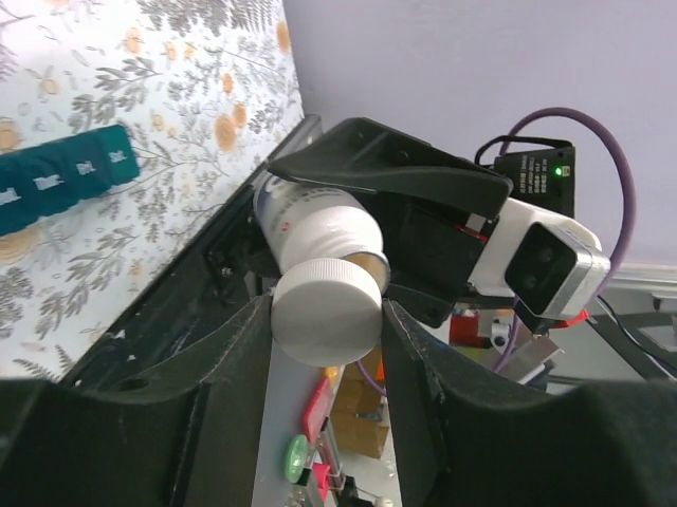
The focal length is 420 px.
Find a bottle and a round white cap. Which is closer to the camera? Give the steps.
Bottle: at (325, 242), depth ~ 17.6 cm
Round white cap: at (325, 314), depth ~ 13.6 cm
Comparison: 13.6 < 17.6
Closer to the camera: round white cap
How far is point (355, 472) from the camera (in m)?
2.187
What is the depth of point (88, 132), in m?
0.275
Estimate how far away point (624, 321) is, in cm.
73.0
